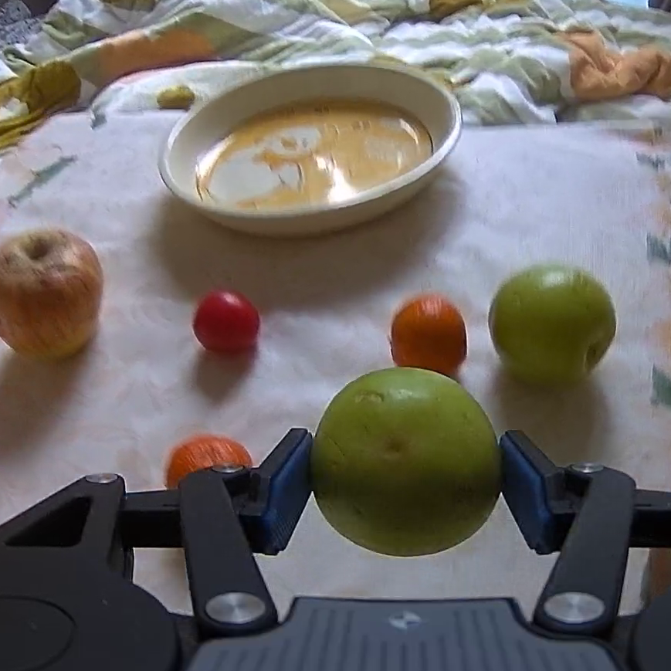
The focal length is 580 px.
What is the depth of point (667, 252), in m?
0.300
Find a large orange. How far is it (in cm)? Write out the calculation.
Location: (426, 330)
Edges: (392, 325), (466, 340)
Apparent size = sqrt((466 - 392)^2 + (340 - 325)^2) = 76 px
True size ≈ 3.1 cm
Depth = focal length * true size / apparent size = 580 * 3.1 / 76 = 23.7 cm
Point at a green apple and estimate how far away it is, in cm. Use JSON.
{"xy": [550, 316], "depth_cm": 22.0}
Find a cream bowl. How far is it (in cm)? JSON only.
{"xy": [404, 89], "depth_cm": 39.7}
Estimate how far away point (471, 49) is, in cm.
91.5
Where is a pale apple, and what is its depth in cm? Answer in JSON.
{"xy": [45, 278], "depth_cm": 23.8}
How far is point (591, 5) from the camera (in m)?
1.073
